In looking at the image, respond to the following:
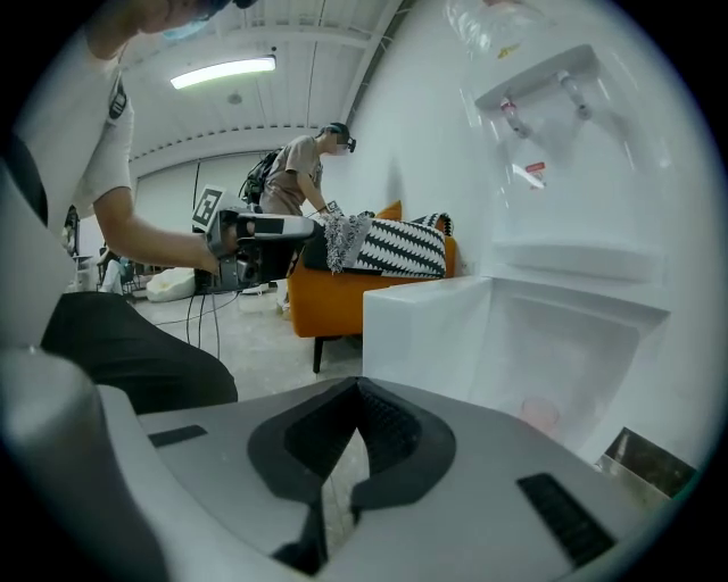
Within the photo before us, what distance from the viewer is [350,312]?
0.590 m

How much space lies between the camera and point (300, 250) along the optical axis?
252 mm

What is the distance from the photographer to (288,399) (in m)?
0.076

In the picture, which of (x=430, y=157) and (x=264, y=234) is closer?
(x=264, y=234)

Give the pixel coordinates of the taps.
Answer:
[509,115]

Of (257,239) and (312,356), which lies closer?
(257,239)

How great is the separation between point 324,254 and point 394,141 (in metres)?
1.227

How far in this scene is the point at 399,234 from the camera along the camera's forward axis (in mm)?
563

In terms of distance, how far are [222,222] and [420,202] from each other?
969 millimetres

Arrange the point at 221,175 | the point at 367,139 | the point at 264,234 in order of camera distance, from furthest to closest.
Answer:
the point at 221,175
the point at 367,139
the point at 264,234

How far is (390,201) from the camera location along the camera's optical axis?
1185 mm

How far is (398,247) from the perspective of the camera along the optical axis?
0.555m

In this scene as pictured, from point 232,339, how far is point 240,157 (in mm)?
3534

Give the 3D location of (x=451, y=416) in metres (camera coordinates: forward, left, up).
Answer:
(0.060, -0.038, -0.054)

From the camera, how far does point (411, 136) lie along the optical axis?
2.839 ft

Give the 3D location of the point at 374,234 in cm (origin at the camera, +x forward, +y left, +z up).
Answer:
(53.5, -3.8, 18.5)

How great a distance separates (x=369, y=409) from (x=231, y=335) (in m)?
1.129

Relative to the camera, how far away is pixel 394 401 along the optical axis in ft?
0.252
